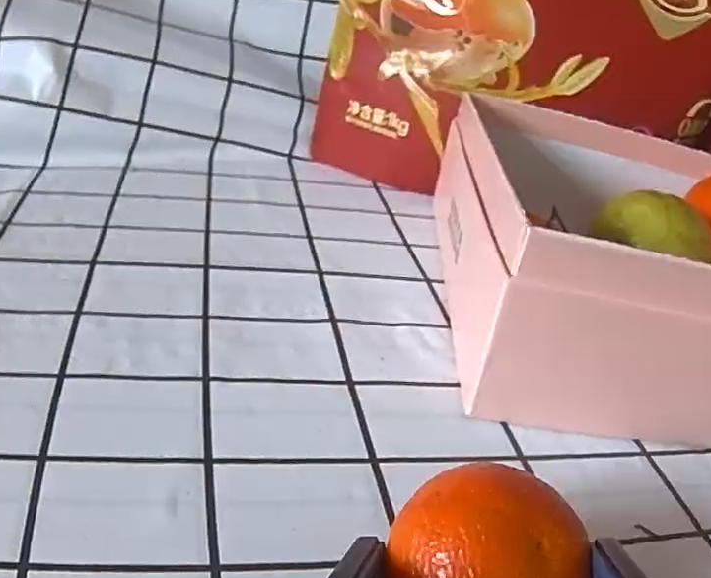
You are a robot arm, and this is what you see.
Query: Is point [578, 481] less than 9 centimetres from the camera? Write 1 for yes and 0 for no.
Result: 0
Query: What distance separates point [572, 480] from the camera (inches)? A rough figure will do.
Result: 8 inches.
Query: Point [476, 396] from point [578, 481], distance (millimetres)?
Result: 42 millimetres.
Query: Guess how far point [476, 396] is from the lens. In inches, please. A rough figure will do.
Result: 9 inches.
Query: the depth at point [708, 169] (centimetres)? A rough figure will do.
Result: 38 centimetres.
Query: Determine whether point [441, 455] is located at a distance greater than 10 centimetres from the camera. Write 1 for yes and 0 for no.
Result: 1
